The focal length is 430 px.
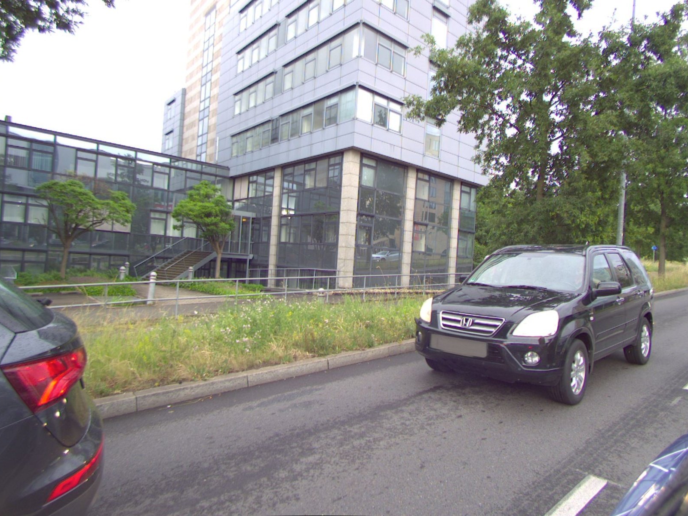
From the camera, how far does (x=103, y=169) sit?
32013 millimetres

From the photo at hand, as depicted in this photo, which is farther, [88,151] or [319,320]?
[88,151]

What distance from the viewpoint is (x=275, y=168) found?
30.1m

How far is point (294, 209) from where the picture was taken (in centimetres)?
2848

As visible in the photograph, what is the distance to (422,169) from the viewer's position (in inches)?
1111

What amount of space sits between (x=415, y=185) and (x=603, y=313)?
23.3m

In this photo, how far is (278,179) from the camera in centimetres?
2975

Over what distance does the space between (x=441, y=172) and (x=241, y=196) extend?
15557 millimetres

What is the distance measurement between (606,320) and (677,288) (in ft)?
59.1

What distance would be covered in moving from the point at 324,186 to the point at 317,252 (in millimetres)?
3866

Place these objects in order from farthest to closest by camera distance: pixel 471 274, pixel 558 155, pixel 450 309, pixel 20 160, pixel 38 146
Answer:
pixel 20 160 > pixel 38 146 > pixel 558 155 > pixel 471 274 > pixel 450 309

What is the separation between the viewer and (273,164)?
29678mm

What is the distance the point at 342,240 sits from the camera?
24.3 m

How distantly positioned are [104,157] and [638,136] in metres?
29.9

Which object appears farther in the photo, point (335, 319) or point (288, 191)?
point (288, 191)

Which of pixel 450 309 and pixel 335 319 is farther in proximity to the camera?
pixel 335 319

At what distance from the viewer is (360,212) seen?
80.9 feet

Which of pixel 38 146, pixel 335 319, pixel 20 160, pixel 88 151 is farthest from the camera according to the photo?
pixel 20 160

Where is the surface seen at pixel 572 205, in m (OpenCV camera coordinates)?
(6.00, -1.33, 11.62)

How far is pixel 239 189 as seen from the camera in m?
34.3

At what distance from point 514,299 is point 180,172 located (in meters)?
33.9

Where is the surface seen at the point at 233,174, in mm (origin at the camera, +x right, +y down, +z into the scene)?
(-8967, -6545, 34111)

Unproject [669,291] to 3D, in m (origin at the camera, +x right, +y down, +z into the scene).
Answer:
(13.27, 1.30, 18.25)
